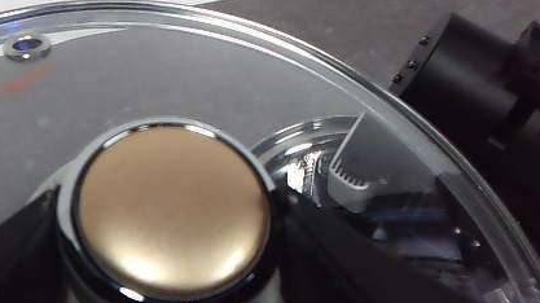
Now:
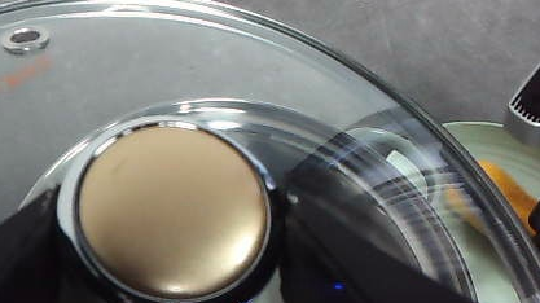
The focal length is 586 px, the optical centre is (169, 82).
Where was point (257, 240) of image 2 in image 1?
moved
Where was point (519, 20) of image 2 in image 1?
out of view
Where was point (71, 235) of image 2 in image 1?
moved
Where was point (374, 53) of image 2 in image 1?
out of view
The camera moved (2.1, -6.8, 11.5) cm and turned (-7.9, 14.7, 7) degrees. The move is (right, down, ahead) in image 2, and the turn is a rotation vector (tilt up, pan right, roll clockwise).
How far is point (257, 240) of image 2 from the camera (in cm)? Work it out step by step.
Same point in image 1: it moved, so can't triangulate
Depth by eye ~ 10.6 cm
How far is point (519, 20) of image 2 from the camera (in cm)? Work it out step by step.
Same point in image 1: out of view, so can't triangulate
Depth by eye ~ 64.8 cm
